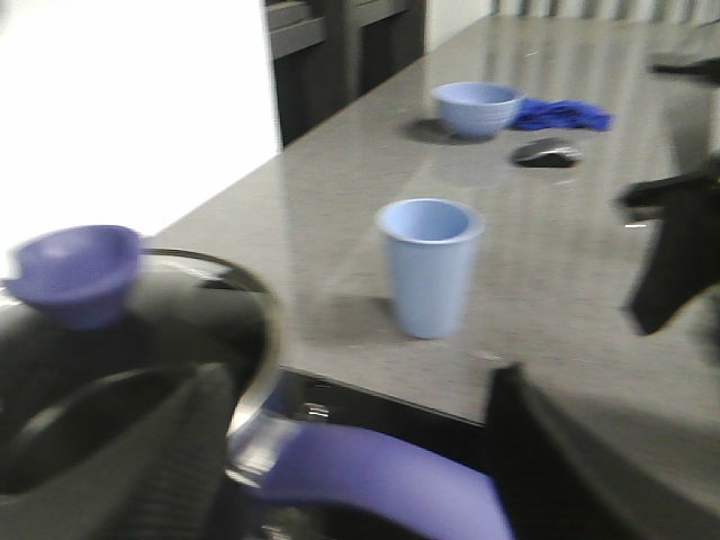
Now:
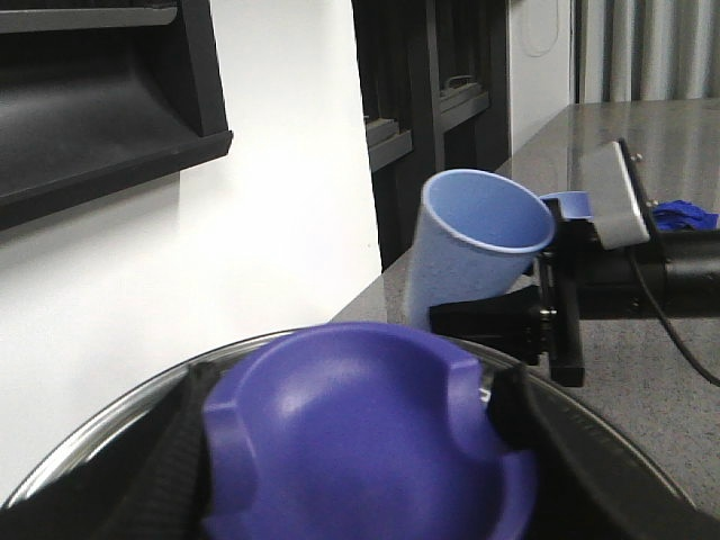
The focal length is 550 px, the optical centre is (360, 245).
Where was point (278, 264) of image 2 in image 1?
[155, 118]
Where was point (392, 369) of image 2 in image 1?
moved
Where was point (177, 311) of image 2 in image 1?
[22, 148]
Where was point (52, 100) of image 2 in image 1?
out of view
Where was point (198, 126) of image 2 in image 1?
out of view
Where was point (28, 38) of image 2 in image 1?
out of view
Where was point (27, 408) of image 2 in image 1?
out of view
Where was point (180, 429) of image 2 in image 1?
on the gripper
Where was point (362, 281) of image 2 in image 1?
[257, 157]
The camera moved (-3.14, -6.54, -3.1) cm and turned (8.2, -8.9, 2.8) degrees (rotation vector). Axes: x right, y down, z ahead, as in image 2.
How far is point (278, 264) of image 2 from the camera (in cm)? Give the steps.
Same point in image 1: (155, 118)
Lens distortion: small
With the camera's turn undone = (155, 118) rotated by (-8.2, 8.9, -2.8) degrees = (247, 210)
Parallax in y = 210 − 264 = -54 px
Pixels from centre = 210 − 245 = -35 px
Depth = (focal length × move down − pixels from centre × move ahead) ÷ parallax = (550 × (-6.54) − (-35) × (-3.1)) ÷ (-54) = (-3597 − 108.5) ÷ (-54) = -3705.5 ÷ (-54) = 68.6 cm
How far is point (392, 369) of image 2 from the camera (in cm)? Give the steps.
Same point in image 1: it moved, so can't triangulate
Depth by eye ≈ 10.4 cm
